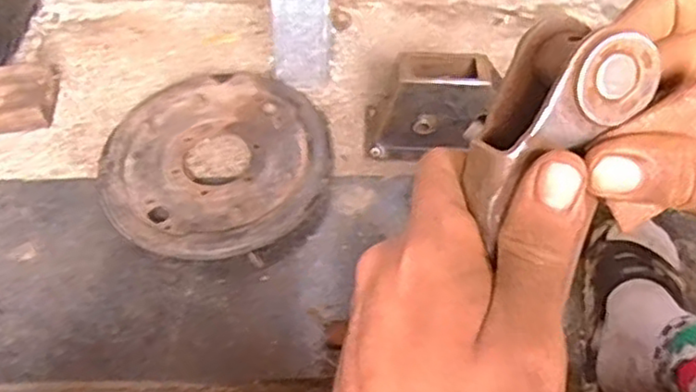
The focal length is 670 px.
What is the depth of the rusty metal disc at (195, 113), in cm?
91.0
